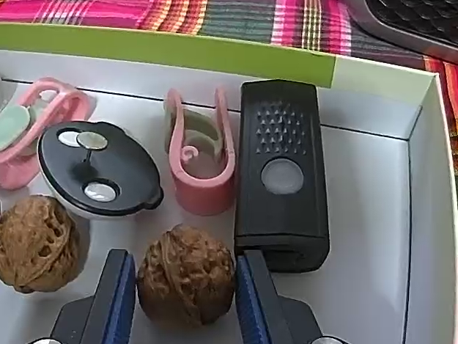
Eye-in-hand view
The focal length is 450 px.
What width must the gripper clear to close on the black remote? 2.6 centimetres
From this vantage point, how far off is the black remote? 12.1 centimetres
